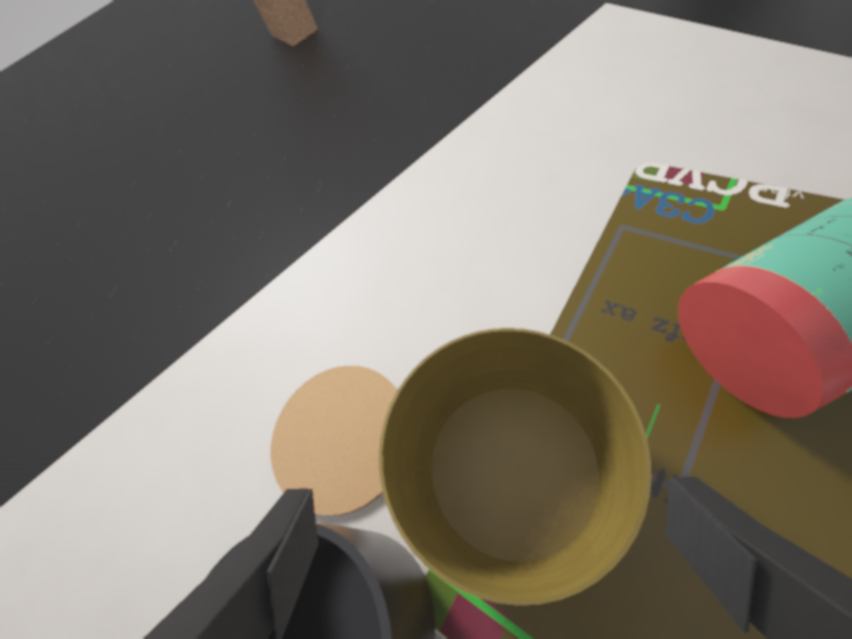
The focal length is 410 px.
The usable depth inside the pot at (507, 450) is 2in.
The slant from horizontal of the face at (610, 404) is 85 degrees.
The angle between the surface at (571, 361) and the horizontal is 87 degrees.
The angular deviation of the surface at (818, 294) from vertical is 87 degrees.
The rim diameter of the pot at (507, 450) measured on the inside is 4in.
